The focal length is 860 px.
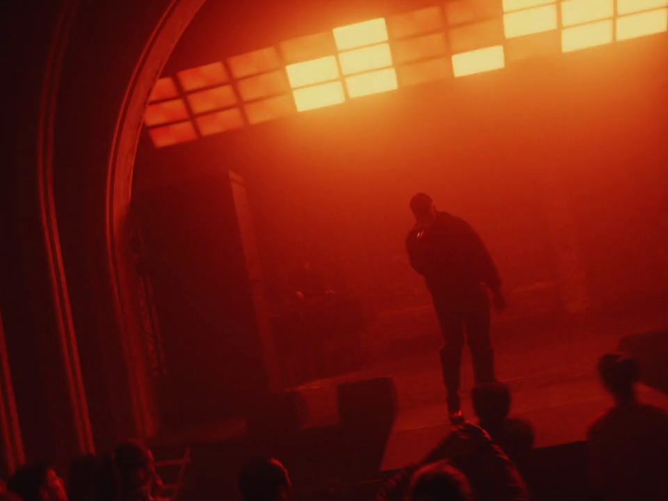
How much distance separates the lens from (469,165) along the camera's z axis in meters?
11.4

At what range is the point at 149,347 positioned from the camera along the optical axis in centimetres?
780

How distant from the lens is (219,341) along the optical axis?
8.04 m

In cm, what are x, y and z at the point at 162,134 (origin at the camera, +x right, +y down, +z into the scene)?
(-214, -145, 1075)

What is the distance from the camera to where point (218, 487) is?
263 inches

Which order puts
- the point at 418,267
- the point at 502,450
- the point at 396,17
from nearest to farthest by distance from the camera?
the point at 502,450 → the point at 418,267 → the point at 396,17

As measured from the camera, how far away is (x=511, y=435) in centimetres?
386

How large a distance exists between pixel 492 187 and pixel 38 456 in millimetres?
7055

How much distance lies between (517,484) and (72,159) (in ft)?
16.2

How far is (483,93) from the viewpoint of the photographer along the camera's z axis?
1100cm

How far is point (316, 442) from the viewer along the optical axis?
6.70 metres

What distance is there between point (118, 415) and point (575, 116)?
7.06 m

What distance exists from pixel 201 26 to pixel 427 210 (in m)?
5.05

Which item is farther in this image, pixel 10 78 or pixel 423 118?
pixel 423 118

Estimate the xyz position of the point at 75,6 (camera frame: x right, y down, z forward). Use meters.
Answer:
(-1.89, -1.78, 6.28)

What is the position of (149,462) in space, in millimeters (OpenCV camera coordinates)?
(-896, 1028, 4172)

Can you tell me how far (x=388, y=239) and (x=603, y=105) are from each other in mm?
3255

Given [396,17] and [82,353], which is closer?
[82,353]

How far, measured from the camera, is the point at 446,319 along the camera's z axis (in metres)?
5.93

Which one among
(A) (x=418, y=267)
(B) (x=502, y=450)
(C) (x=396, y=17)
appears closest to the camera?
(B) (x=502, y=450)

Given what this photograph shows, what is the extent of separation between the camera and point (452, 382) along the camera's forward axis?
237 inches

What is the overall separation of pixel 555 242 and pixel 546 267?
0.40 m

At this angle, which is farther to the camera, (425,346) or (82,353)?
(425,346)
